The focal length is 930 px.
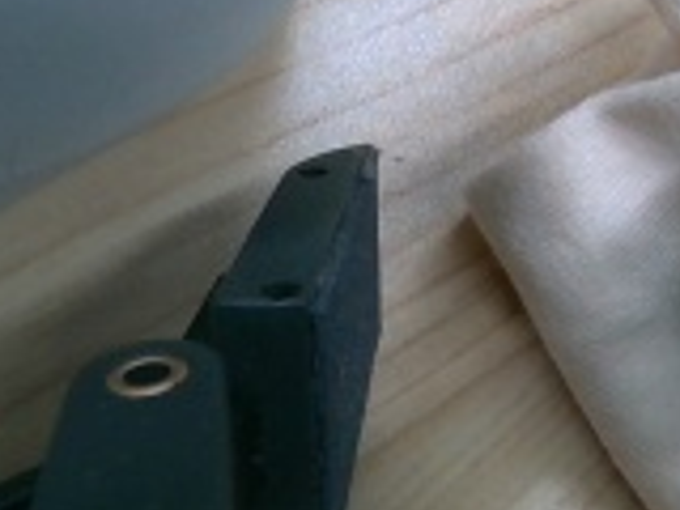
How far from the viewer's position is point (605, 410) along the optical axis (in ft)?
0.322

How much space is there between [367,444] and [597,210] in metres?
0.038

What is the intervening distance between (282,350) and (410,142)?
2.41 inches

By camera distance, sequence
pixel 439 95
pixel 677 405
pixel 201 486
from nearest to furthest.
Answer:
pixel 201 486 < pixel 677 405 < pixel 439 95

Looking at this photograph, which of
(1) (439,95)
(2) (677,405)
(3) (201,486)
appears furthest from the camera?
(1) (439,95)

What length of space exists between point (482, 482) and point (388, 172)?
41 mm

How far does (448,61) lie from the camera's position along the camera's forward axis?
12.9 centimetres

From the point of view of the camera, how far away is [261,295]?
0.069 metres

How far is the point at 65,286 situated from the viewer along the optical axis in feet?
0.356

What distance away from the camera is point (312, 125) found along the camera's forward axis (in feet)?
0.399

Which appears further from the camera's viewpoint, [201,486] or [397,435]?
[397,435]

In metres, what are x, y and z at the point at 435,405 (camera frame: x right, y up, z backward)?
(0.012, -0.018, -0.112)

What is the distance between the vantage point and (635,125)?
9.3 cm

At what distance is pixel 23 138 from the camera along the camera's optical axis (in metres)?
0.094

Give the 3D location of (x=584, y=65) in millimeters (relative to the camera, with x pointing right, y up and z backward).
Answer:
(37, 28, -134)

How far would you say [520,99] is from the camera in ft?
0.425

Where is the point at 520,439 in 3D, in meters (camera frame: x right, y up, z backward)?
(0.022, -0.022, -0.113)

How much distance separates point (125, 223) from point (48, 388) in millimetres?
20

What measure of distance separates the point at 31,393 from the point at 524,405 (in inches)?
2.21

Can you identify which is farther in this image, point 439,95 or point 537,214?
point 439,95

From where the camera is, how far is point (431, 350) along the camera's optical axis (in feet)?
0.376

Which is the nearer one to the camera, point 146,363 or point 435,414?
point 146,363
